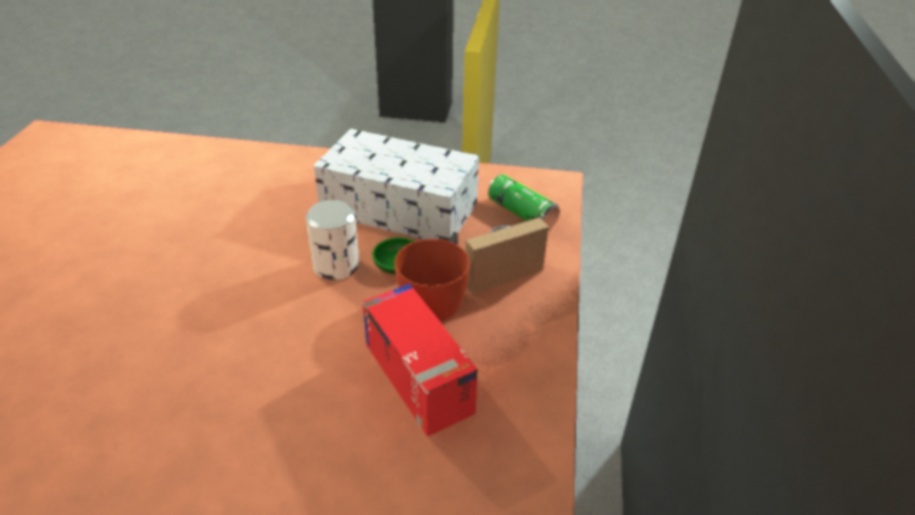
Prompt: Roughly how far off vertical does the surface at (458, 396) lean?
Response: ~0 degrees

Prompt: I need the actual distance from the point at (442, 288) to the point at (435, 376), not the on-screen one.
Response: ~17.4 cm

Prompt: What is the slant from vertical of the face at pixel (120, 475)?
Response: ~90 degrees

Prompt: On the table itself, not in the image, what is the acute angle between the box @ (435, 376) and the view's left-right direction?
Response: ~59 degrees

